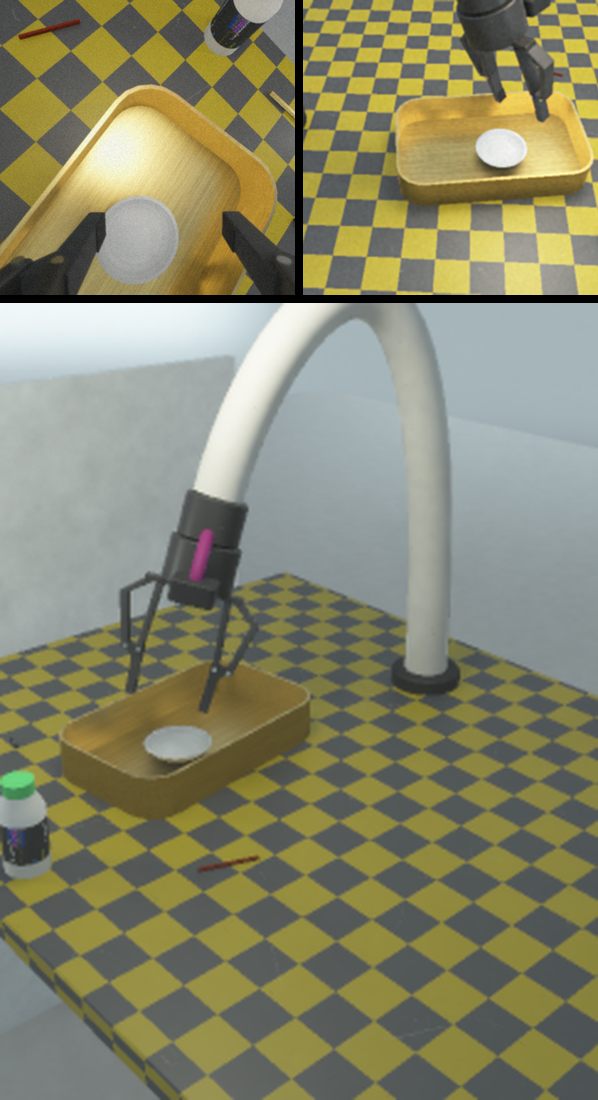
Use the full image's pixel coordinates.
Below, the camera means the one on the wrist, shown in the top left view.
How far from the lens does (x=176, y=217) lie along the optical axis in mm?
211

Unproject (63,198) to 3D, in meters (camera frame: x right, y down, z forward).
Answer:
(-0.078, 0.047, 0.191)

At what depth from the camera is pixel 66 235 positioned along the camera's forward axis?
188 mm

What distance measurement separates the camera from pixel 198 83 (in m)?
0.24

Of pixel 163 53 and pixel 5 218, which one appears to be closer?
pixel 5 218

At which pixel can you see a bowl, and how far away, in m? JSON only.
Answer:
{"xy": [138, 240], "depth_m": 0.197}

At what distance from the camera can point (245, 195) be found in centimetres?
22.1

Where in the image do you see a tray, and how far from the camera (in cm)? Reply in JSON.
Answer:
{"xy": [163, 169], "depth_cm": 21.4}

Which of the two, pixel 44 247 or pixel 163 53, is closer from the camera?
pixel 44 247

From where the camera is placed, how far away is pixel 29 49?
204 millimetres

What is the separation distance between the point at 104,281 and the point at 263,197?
16.9cm

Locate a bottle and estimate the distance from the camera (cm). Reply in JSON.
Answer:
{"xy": [238, 23], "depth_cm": 20.0}

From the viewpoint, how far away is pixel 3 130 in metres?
0.19

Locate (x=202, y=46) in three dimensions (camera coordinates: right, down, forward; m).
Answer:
(0.065, -0.120, 0.245)

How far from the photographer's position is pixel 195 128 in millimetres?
204

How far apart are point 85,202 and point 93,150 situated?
0.161 ft

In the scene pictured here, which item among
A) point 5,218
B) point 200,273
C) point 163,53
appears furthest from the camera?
point 163,53

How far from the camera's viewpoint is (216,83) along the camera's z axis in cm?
24.3

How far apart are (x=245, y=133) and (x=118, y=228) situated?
177mm

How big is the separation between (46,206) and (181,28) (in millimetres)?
238
